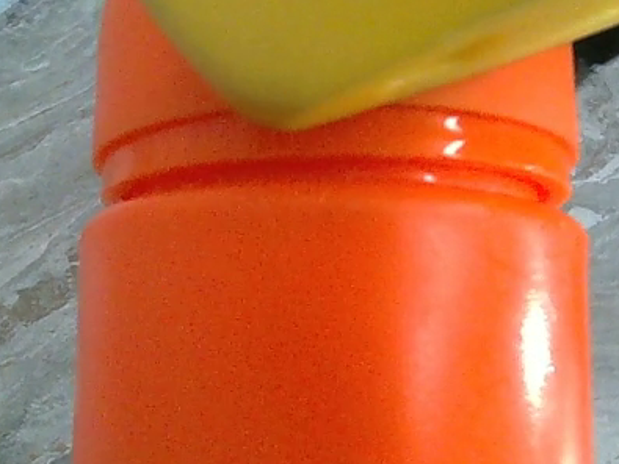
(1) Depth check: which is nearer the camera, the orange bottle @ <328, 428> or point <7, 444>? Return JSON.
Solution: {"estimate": "orange bottle @ <328, 428>"}
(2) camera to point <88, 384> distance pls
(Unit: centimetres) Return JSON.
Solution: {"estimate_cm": 5.7}
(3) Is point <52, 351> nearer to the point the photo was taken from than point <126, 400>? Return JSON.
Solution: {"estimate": false}
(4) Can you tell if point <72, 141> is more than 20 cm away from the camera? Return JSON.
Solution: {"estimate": true}
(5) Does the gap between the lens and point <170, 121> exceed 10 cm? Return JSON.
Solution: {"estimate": false}
